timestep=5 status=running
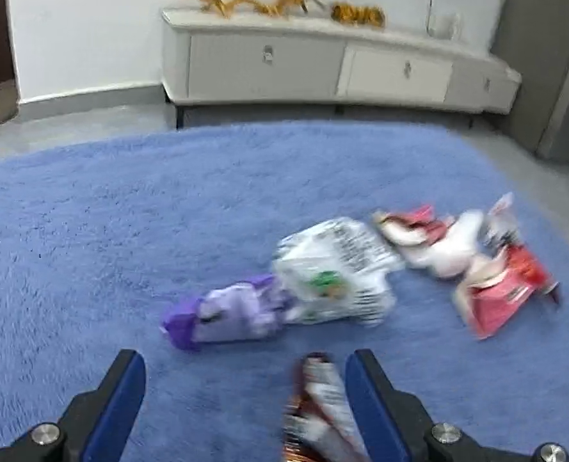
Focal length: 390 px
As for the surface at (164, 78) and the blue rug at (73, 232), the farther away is the surface at (164, 78).
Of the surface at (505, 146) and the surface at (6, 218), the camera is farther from the surface at (505, 146).
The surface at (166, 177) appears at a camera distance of 32 cm.
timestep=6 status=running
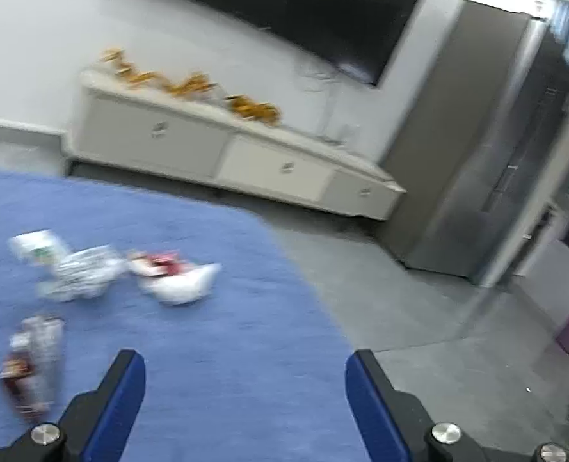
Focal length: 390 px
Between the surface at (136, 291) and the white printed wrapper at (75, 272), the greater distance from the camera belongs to the surface at (136, 291).
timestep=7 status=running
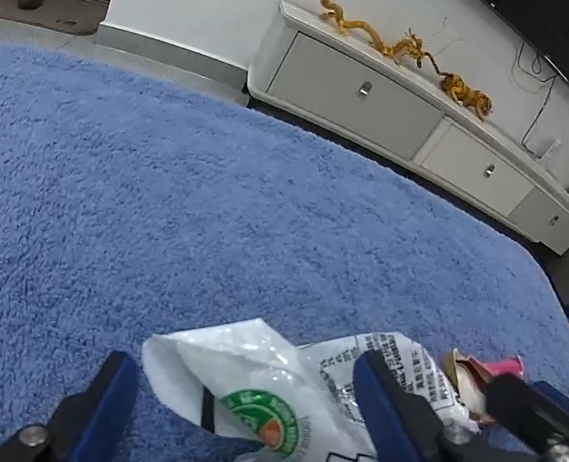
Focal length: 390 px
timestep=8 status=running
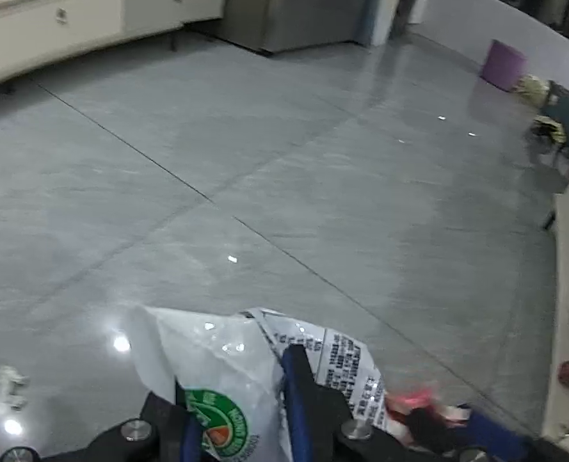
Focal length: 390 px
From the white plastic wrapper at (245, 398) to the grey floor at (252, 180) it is 99 cm.
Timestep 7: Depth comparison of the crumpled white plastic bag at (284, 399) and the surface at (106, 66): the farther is the surface at (106, 66).
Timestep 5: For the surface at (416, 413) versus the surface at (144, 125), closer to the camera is the surface at (416, 413).
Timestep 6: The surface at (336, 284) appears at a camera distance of 174 cm.
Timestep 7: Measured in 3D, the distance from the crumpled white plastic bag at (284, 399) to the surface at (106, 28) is 159 cm.
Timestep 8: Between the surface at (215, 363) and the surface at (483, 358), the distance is 88 cm.
